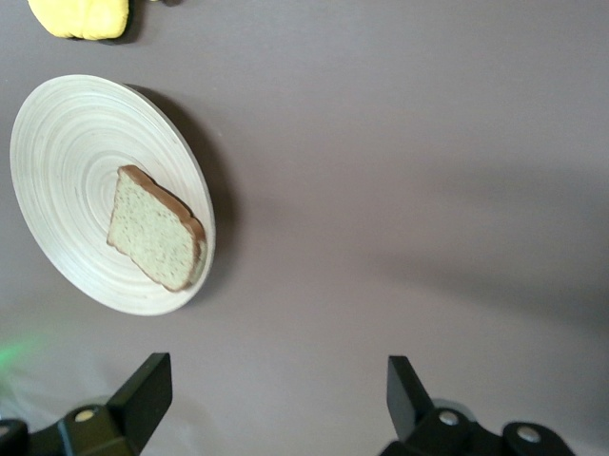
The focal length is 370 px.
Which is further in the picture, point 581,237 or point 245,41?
point 245,41

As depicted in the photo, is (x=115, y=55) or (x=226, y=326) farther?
(x=226, y=326)

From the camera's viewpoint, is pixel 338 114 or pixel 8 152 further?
pixel 8 152

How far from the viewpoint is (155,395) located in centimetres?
13.4

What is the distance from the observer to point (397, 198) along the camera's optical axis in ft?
1.187

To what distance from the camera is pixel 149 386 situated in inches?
5.09

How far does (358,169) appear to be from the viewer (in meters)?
0.365

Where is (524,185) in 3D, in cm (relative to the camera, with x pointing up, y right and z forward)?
(3.9, 19.2, 32.3)

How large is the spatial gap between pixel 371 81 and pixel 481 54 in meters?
0.092

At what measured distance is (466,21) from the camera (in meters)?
0.297

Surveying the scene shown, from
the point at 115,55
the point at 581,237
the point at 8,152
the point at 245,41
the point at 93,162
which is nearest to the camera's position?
the point at 581,237

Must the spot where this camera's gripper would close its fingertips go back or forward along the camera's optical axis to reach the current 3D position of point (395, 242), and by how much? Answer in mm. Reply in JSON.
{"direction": "forward", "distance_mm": 214}

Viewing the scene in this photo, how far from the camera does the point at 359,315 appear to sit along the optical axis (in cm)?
41.9

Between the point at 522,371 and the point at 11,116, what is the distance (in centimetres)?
70.3

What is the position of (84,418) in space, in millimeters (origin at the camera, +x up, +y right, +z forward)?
(-53, -63, 103)

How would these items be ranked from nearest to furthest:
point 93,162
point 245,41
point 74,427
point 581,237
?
point 74,427 → point 581,237 → point 245,41 → point 93,162

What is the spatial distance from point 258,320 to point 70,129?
32.9 centimetres

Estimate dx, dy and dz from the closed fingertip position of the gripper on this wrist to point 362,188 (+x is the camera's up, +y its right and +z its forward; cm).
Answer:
(10.1, 6.6, 20.6)

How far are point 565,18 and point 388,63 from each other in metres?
0.133

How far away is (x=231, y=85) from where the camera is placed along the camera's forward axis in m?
0.378

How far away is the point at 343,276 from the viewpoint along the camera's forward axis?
40.9cm

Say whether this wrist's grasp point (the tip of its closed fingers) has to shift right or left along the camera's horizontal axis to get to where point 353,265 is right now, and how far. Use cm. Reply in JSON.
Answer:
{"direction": "right", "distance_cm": 6.1}

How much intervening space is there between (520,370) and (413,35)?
347 millimetres

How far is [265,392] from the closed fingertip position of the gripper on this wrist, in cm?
38.3

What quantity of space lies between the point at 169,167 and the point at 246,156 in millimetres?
95

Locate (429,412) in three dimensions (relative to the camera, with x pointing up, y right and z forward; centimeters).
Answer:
(-5.5, 3.6, 10.9)

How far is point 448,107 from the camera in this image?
1.056ft
